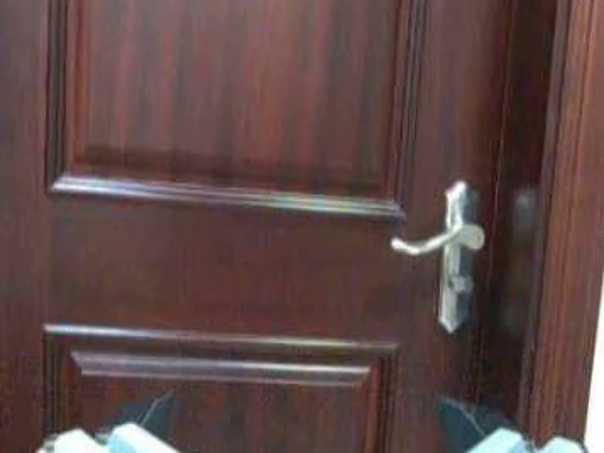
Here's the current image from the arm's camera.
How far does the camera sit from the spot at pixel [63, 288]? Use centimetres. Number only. 65.0
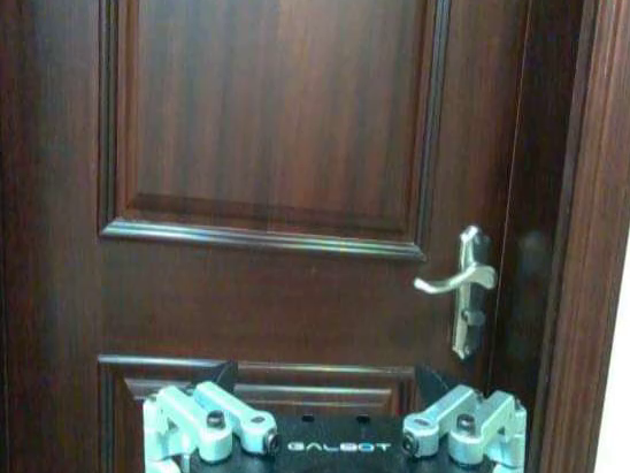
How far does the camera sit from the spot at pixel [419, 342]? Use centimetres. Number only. 53.8
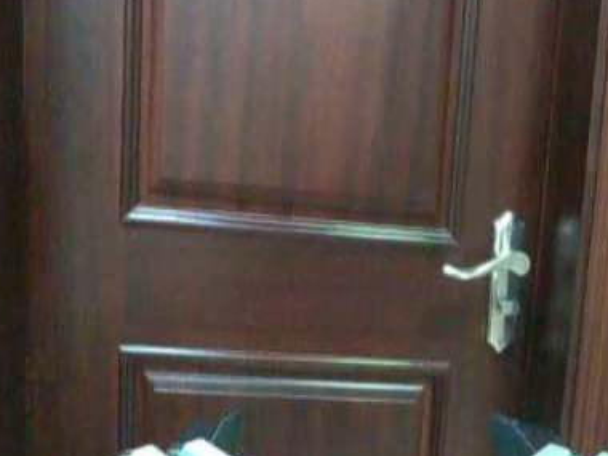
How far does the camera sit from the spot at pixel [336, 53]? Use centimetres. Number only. 67.6
